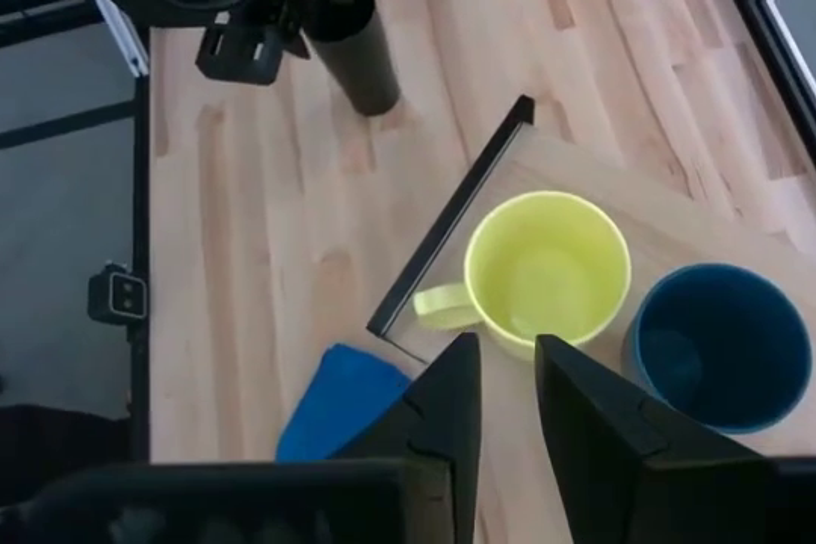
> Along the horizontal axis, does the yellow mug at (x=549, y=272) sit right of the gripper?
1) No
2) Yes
2
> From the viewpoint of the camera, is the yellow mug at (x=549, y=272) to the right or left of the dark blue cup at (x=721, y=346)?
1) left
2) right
1
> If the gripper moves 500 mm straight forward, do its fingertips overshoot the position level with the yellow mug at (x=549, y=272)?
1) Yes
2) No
1
